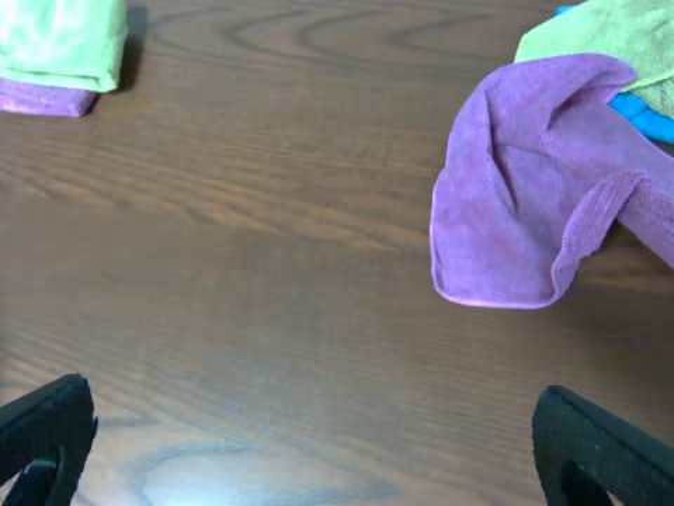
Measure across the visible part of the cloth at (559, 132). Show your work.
Physical size ≈ 15.6 cm
Opposite edges: (543, 60), (587, 255)
Size in pixels = √((587 - 543)² + (255 - 60)²) = 200 px
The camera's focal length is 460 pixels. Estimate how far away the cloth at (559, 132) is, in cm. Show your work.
Depth = focal length × physical size / size in pixels = 460 × 15.6 / 200 = 35.9 cm
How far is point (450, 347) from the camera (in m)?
0.351
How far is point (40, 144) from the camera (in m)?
0.519
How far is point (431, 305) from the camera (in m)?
0.366
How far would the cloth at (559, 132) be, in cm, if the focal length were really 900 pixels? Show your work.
Depth = focal length × physical size / size in pixels = 900 × 15.6 / 200 = 70.2 cm
